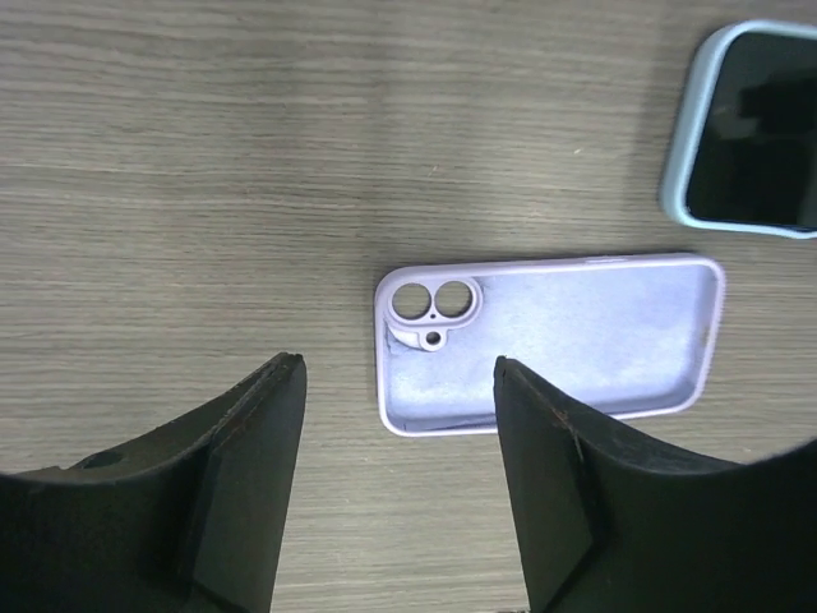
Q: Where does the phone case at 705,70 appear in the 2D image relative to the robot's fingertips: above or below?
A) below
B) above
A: B
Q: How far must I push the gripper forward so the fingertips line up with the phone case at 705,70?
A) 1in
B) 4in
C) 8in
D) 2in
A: B
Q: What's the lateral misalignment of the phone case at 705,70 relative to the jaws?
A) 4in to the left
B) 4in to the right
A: B
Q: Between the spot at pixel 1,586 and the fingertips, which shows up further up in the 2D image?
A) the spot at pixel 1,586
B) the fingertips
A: B
